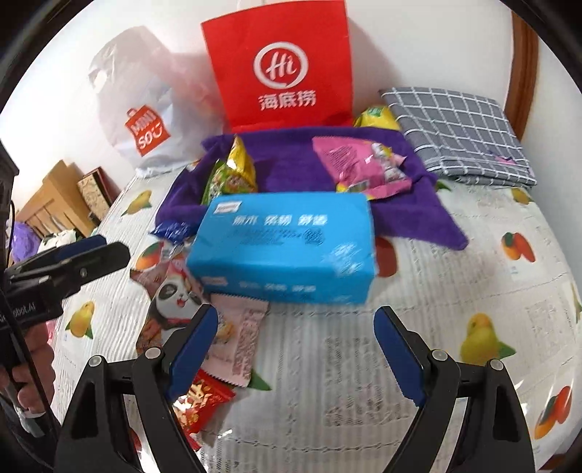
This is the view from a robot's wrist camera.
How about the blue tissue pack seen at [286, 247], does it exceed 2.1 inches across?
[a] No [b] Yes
[b] Yes
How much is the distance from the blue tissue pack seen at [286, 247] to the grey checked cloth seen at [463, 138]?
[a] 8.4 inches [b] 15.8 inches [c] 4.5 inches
[b] 15.8 inches
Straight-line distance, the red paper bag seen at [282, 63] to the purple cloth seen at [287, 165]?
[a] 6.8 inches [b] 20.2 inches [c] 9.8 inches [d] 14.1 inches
[a] 6.8 inches
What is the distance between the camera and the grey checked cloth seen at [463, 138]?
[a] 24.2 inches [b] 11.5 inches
[b] 11.5 inches
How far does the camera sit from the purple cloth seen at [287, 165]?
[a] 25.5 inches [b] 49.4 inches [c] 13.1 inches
[c] 13.1 inches
